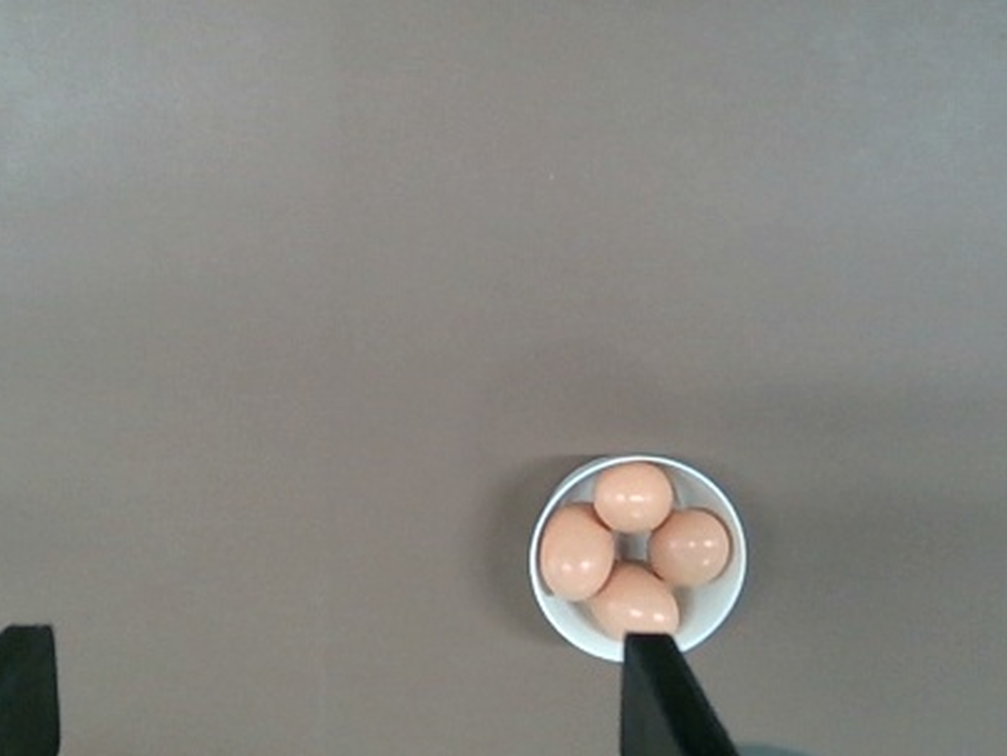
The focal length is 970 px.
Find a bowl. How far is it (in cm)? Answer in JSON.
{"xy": [707, 608], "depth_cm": 53.9}
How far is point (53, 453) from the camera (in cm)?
57.5
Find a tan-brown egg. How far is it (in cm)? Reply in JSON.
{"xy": [635, 603], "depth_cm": 52.5}
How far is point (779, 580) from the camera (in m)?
0.576
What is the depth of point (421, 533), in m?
0.576
